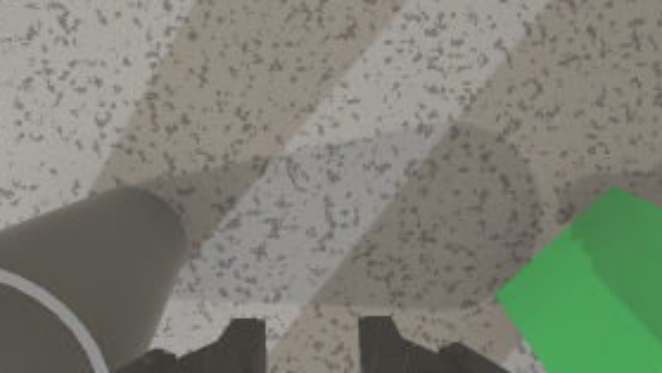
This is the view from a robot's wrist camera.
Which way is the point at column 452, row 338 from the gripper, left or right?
Right.
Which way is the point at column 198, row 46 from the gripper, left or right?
Left.
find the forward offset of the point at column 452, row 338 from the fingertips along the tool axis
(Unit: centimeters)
9.6 centimeters.
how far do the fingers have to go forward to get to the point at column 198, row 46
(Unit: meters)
0.096 meters.
